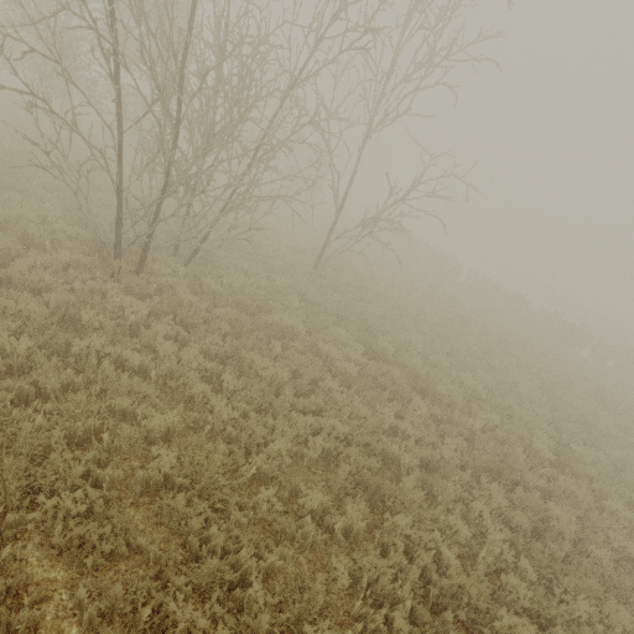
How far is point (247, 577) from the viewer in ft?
14.5

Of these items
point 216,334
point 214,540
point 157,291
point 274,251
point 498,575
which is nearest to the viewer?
point 214,540

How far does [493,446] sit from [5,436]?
879 cm

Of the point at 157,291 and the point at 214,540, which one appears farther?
the point at 157,291

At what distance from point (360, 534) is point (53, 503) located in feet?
12.6

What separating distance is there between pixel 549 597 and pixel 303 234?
58.7 feet

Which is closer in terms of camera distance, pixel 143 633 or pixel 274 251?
pixel 143 633

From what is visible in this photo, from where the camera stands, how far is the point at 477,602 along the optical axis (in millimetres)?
4975

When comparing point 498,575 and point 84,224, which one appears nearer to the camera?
point 498,575

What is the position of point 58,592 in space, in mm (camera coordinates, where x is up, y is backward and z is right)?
(-2637, -3739, -2466)

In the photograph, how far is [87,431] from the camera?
5.17 meters

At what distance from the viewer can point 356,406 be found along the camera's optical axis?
815 centimetres

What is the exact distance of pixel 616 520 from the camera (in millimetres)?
8974

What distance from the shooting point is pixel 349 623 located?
4596 mm

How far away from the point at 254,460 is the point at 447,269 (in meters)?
26.4

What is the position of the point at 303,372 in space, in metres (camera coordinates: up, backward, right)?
(-1.26, -8.98, -0.29)

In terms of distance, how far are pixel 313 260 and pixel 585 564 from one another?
12.6 meters

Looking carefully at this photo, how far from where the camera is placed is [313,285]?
14.2 meters

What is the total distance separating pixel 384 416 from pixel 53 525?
18.6ft

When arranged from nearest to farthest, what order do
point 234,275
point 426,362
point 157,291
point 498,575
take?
point 498,575 < point 157,291 < point 234,275 < point 426,362

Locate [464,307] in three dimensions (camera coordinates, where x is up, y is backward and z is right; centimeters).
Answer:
(53, -2330, 874)

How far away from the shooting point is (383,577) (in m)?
4.94

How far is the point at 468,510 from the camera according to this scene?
272 inches
